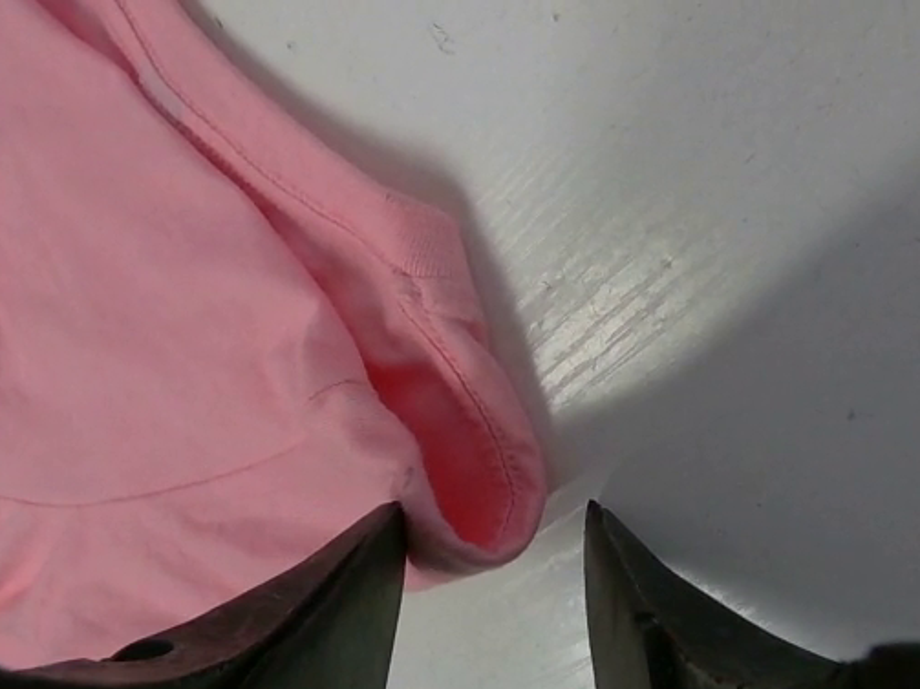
The left-right offset of the pink cloth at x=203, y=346 with respect to the end effector is 7 cm to the left.
The pink cloth lies ahead of the gripper tips, along the gripper axis, by 5 cm.
